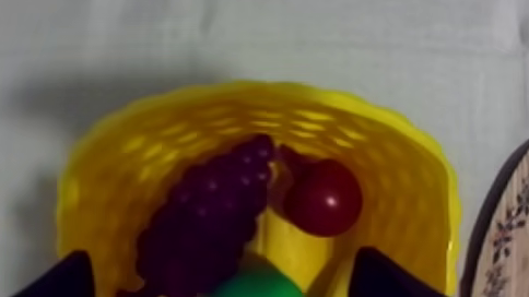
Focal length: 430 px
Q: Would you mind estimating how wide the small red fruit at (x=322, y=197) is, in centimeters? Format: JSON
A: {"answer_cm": 4.8}
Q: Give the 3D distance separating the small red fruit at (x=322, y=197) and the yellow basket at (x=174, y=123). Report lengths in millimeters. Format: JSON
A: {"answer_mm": 101}
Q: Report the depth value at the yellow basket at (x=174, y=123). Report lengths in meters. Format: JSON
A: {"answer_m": 0.220}
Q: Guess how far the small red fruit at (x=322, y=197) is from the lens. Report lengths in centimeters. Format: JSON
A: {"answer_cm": 25.0}
